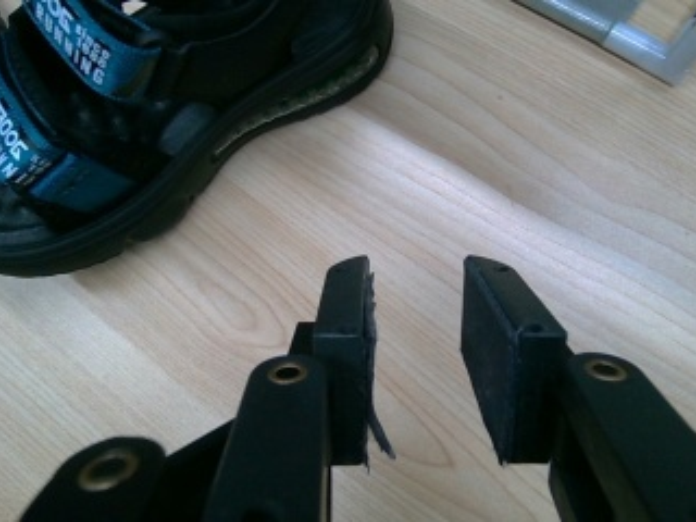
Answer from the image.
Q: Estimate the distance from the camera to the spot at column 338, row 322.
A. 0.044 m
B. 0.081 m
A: B
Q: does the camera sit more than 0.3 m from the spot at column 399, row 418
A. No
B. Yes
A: A
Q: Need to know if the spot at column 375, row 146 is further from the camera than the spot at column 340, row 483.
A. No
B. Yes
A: B
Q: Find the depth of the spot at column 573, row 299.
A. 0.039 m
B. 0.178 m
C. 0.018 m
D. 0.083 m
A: B
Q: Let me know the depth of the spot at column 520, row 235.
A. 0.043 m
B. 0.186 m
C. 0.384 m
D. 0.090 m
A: B
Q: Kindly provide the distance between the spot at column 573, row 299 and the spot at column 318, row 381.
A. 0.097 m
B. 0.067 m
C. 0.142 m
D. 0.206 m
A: C
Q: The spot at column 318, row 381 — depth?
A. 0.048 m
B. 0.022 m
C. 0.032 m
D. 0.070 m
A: D
